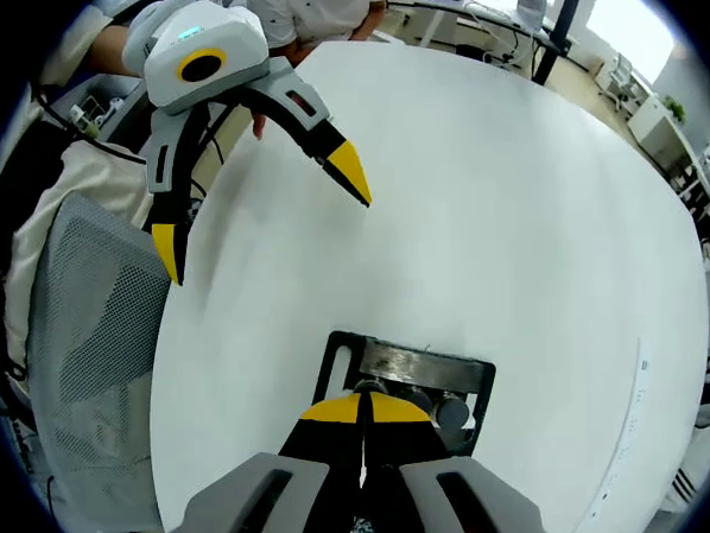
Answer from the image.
Quick one: depth of the point at (496, 395)? Report lengths in m.
Answer: It's 0.167 m away.
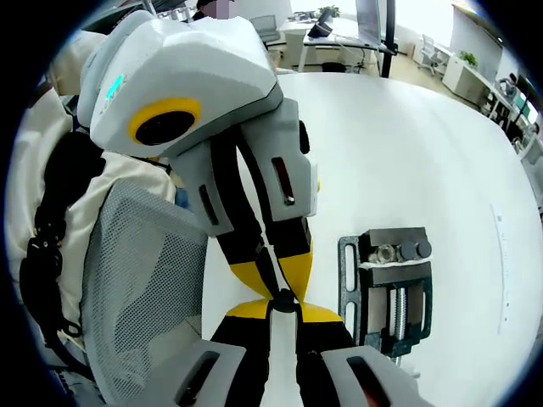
Quick one: depth of the point at (418, 283)? Report lengths in m.
Answer: It's 0.158 m away.
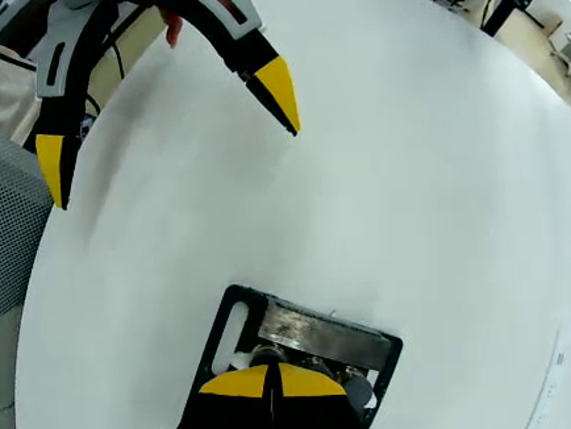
Quick one: depth of the point at (351, 311)? Report lengths in m.
Answer: It's 0.191 m away.
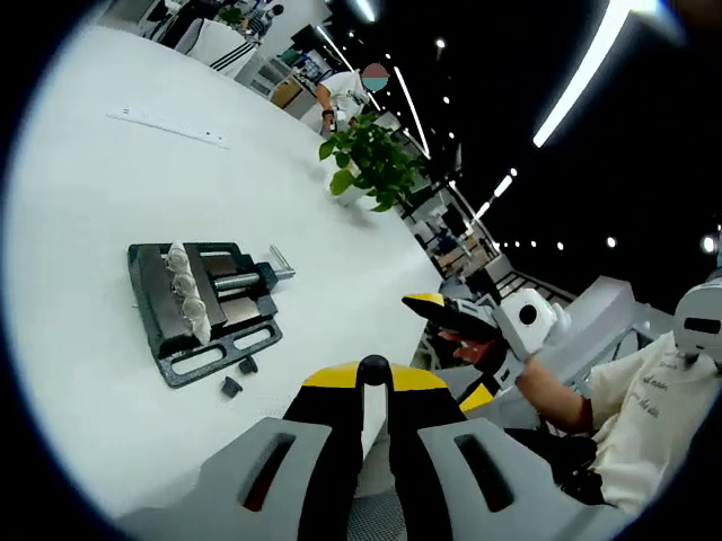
Quick one: depth of the point at (335, 210)? Report lengths in m.
Answer: It's 0.712 m away.
